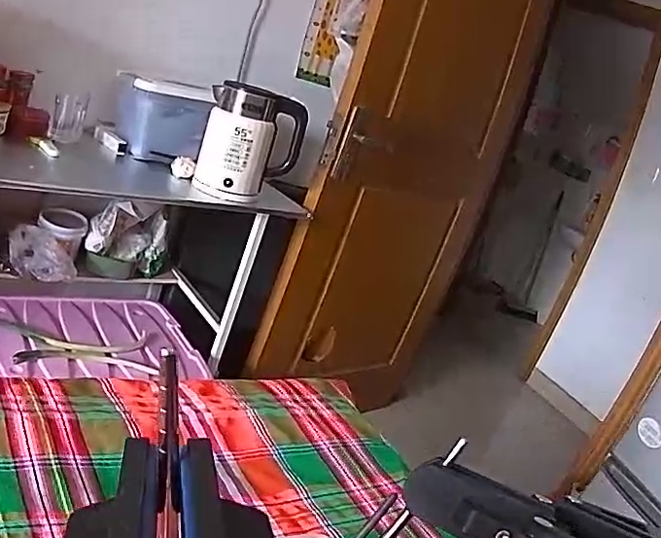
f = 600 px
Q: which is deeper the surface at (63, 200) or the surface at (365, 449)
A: surface at (63, 200)
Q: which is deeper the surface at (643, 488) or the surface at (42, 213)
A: surface at (42, 213)
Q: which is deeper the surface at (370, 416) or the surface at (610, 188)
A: surface at (610, 188)
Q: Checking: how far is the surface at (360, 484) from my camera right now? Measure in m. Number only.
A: 0.57
